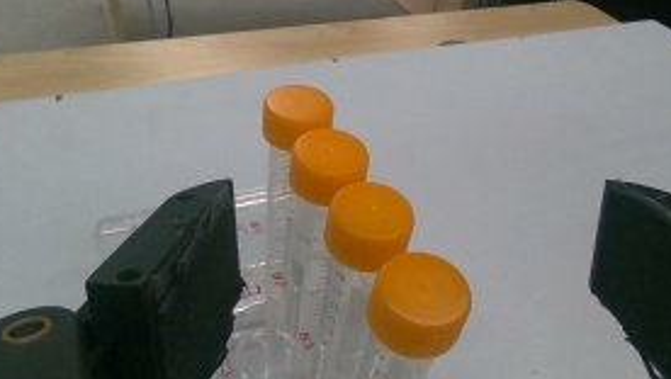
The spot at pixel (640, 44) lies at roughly 525 mm from the camera.
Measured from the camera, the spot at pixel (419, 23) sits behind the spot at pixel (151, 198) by 255 mm.
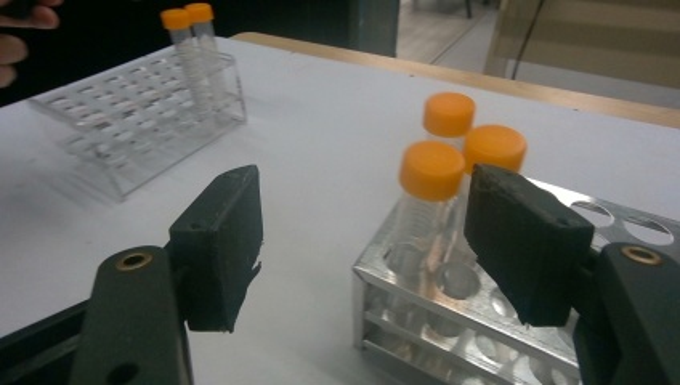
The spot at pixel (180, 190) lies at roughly 302 mm from the camera.
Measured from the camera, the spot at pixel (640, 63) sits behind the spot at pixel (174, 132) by 905 mm.
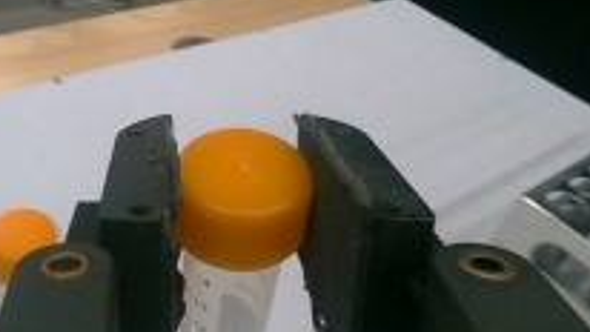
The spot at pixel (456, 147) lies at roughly 485 mm from the camera.
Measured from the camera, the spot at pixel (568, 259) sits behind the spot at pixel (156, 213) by 248 mm.
